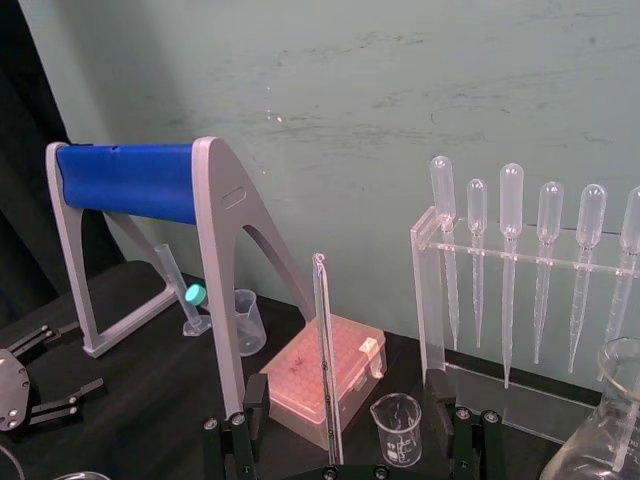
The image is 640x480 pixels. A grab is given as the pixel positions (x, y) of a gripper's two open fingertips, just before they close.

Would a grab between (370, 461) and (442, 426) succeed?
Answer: Yes

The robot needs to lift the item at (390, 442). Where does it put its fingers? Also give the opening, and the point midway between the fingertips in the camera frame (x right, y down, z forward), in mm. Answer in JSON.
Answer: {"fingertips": [[365, 437], [436, 428]], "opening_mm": 62, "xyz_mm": [66, 162, 340]}

